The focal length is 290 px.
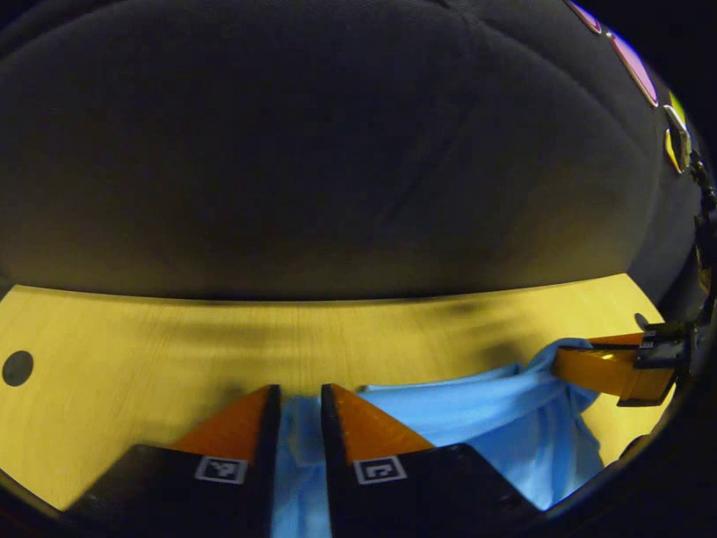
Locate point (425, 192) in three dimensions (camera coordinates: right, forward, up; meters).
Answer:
(0.038, 0.147, 0.047)

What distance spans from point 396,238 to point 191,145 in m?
0.133

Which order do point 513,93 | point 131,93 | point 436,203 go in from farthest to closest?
point 436,203 → point 513,93 → point 131,93

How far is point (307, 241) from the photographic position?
0.170 meters

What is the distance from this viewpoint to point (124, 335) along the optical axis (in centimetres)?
18.0

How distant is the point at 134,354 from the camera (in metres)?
0.172

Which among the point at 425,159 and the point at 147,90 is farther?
the point at 425,159

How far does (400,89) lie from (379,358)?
8.21 inches

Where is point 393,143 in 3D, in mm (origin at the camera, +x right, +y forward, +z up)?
(18, 117, 63)

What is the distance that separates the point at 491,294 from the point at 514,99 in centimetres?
24.2

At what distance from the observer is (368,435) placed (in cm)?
8.9

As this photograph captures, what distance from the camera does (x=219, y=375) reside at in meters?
0.183

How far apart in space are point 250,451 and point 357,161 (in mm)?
140

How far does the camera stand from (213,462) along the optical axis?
0.183 feet

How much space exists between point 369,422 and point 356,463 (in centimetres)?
3.3

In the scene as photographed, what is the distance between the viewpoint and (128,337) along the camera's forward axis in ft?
0.593

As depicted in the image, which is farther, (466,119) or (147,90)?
(466,119)

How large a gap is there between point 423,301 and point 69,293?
38.1 cm

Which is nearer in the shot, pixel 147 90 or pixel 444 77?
pixel 147 90

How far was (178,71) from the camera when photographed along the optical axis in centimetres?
6.3

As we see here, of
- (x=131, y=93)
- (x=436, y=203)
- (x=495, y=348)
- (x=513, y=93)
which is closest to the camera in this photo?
(x=131, y=93)

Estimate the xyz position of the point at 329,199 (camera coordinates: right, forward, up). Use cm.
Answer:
(-1.4, 14.2, 4.1)

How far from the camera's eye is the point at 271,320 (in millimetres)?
228
